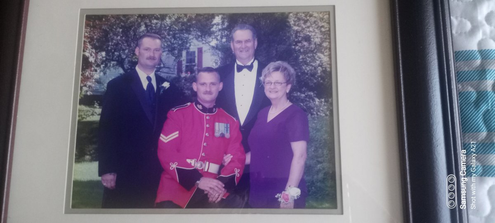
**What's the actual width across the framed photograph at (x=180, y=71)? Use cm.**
The framed photograph at (x=180, y=71) is approximately 24.0 centimetres in width.

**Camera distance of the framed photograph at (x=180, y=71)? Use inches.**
The framed photograph at (x=180, y=71) sits 15.6 inches from the camera.

